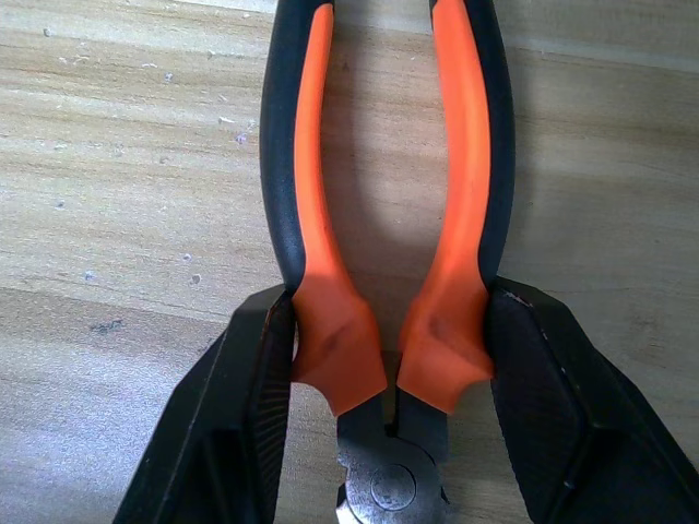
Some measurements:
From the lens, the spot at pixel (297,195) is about 9.0 centimetres away.
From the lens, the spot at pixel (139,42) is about 11.3 centimetres away.
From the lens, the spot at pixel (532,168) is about 10.6 centimetres away.
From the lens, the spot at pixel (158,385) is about 10.5 centimetres away.
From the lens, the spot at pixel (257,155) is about 10.9 centimetres away.
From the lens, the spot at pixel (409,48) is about 11.0 centimetres away.
